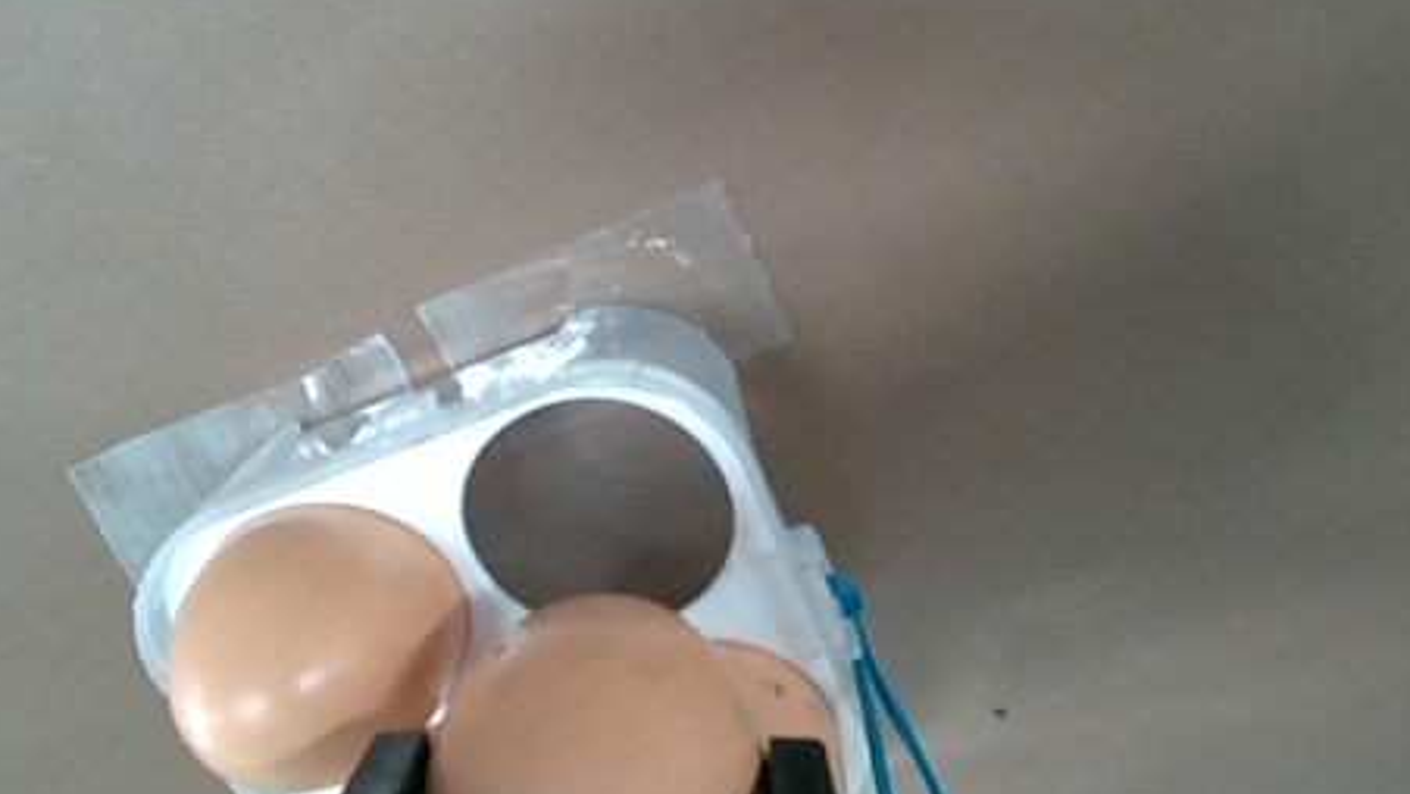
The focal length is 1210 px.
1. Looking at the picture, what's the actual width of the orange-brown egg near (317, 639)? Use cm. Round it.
About 4 centimetres.
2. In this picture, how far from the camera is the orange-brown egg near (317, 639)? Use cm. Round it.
17 centimetres from the camera.
